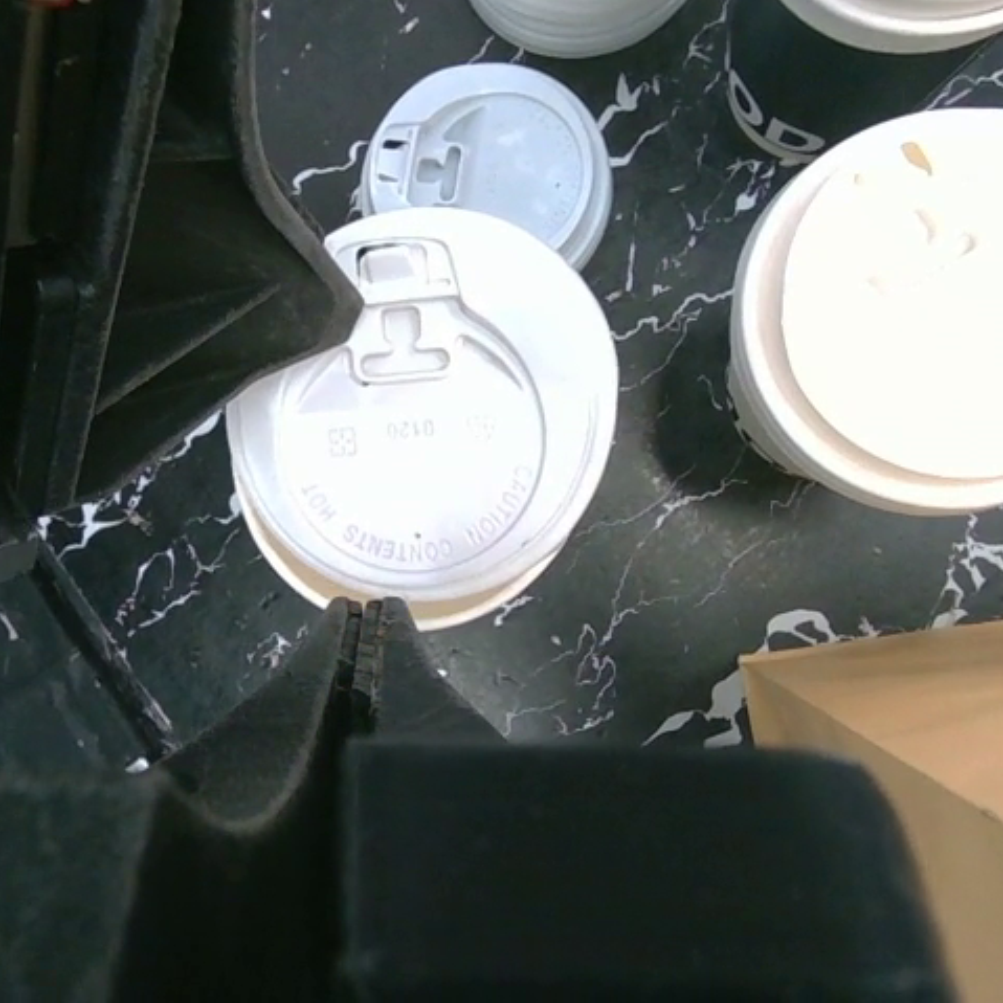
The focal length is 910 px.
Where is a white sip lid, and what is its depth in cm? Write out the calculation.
Position in the image: (484, 145)
Opposite edges: (383, 124), (610, 183)
Span in pixels = √((610 - 383)² + (183 - 124)²) = 235 px
True span ≈ 8.1 cm
Distance = focal length × true span / span in pixels = 910 × 8.1 / 235 = 31.4 cm
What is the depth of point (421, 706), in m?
0.095
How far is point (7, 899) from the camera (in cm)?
3.0
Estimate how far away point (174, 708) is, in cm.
34.5
